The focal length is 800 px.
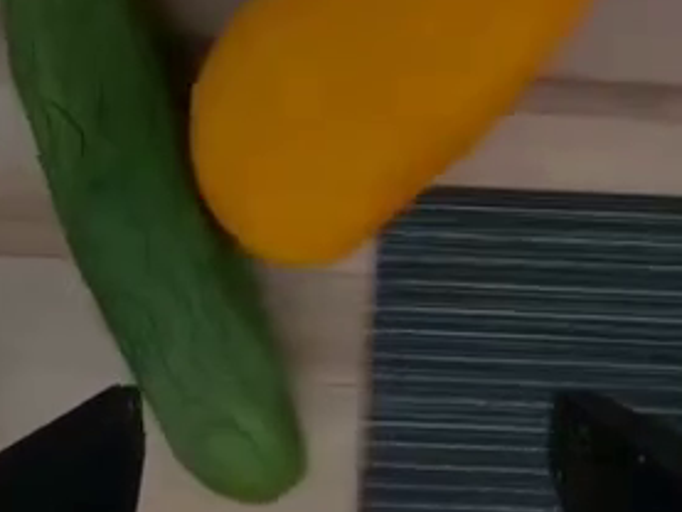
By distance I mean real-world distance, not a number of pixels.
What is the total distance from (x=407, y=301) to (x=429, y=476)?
2.22 inches

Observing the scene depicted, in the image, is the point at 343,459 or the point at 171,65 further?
the point at 343,459

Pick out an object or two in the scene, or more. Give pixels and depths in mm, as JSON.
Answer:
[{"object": "cucumber", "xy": [136, 161], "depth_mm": 173}, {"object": "yellow pepper", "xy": [402, 40], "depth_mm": 151}]

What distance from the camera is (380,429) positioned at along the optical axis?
23.2 centimetres

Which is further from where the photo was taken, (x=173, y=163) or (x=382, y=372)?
(x=382, y=372)

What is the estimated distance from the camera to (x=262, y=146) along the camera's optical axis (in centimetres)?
16.1

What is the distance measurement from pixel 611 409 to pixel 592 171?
11.9 centimetres

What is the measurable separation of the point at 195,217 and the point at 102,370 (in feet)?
0.23

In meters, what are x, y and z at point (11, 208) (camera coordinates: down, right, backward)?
(-0.013, -0.089, -0.209)

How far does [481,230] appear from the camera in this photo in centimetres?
21.2

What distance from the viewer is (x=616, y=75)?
0.20 meters

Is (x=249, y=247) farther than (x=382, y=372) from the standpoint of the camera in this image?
No

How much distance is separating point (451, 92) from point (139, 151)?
0.07 meters

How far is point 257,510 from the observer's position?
0.791 feet

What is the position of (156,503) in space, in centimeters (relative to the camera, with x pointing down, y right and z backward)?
(7.7, -5.7, -24.0)

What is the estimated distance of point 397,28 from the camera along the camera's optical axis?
0.494 feet

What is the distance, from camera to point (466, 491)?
9.39 inches

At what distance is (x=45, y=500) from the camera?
6.8 centimetres
